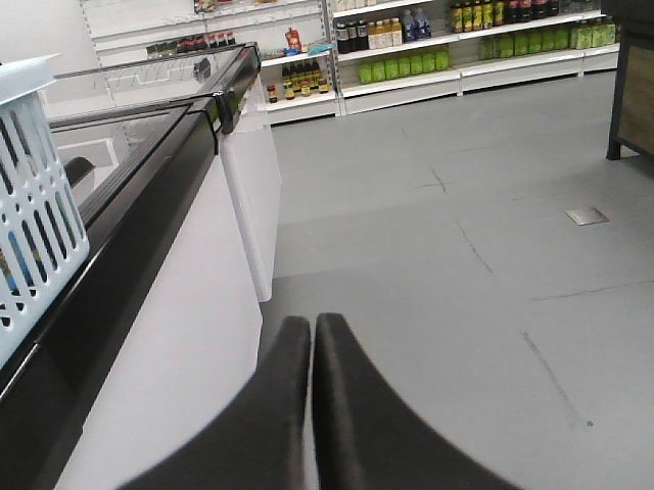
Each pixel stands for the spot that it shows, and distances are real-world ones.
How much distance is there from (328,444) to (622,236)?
206.7cm

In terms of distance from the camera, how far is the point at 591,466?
1081 millimetres

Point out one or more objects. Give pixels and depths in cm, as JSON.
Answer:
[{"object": "black-rimmed freezer", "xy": [144, 194], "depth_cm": 55.3}, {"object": "light blue basket", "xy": [31, 194], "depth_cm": 33.5}]

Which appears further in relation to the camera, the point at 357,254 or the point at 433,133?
the point at 433,133

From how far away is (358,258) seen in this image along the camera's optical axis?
78.53 inches

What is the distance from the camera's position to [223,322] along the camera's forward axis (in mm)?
824

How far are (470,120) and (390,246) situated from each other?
1627mm

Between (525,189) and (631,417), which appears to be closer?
(631,417)

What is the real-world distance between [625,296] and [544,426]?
1.949 ft

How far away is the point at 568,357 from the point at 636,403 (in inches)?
7.60

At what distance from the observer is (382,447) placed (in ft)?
0.225

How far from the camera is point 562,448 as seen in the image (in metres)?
1.130

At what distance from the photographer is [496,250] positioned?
1891mm

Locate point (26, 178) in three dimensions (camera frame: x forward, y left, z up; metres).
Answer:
(0.331, 0.188, 0.029)

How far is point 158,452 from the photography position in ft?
1.676

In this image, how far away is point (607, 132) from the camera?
2746mm

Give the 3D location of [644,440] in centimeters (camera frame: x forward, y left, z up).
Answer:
(111.1, -71.9, -47.6)
